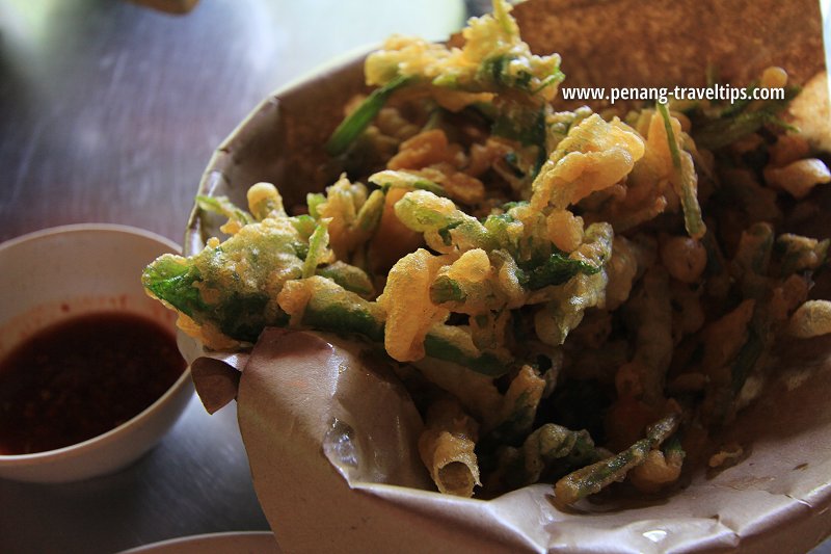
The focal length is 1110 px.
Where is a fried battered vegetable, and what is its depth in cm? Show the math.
Pixel: (614, 465)
Opposite edges: (557, 501), (679, 421)
Apparent size = √((679 − 557)² + (501 − 421)²) = 146 px
Physical size ≈ 5.5 cm
Distance = focal length × physical size ÷ apparent size = 1110 × 5.5 ÷ 146 = 41.8 cm
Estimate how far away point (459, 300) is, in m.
0.412
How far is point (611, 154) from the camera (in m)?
0.420
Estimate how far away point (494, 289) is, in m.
0.419
